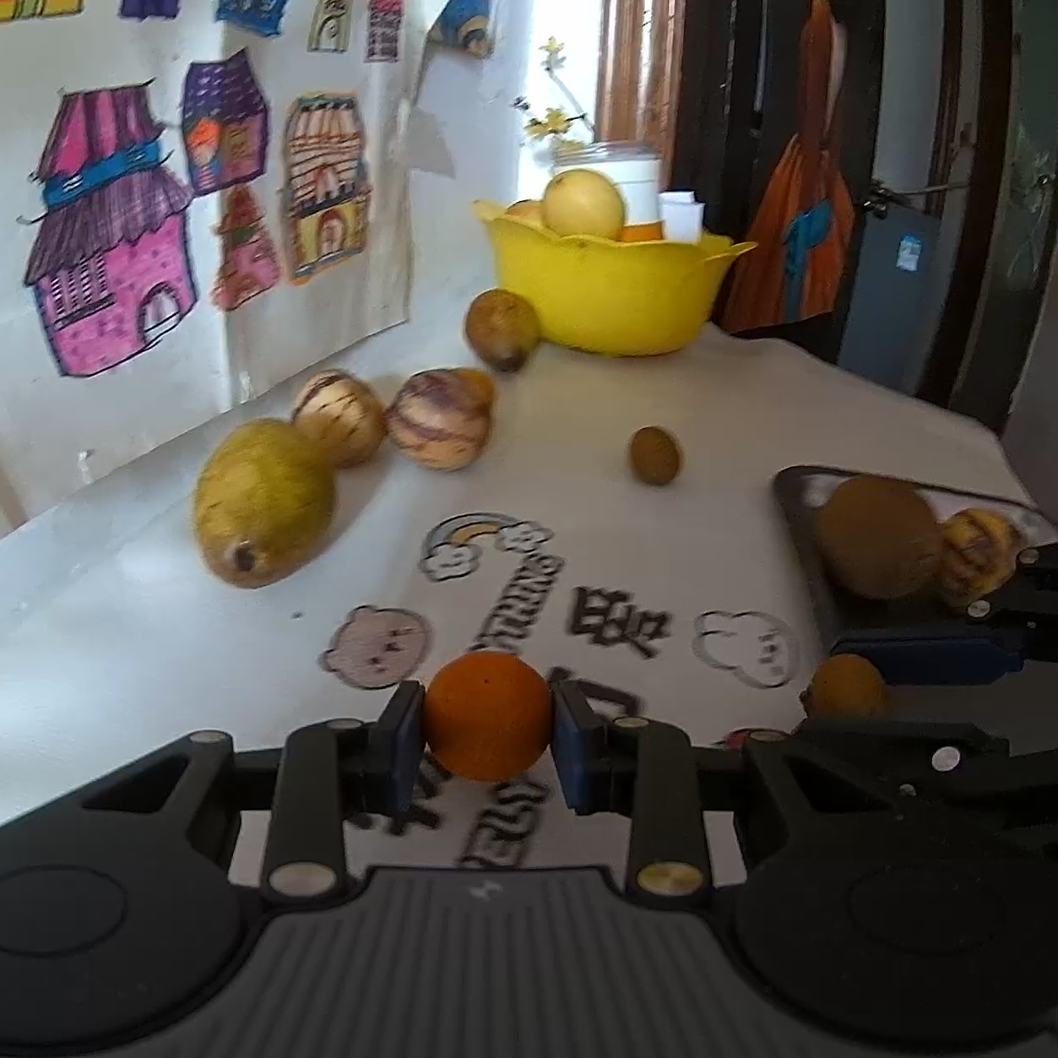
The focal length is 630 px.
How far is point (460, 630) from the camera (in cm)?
21.3
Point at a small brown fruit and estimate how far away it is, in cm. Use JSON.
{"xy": [654, 455], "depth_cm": 29.5}
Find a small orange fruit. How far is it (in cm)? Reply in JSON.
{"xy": [487, 713], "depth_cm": 13.8}
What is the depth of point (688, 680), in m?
0.199
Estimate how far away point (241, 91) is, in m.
0.205
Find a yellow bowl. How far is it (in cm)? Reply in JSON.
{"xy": [608, 299], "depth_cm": 39.4}
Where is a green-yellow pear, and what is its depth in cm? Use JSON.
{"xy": [266, 501], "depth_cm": 19.7}
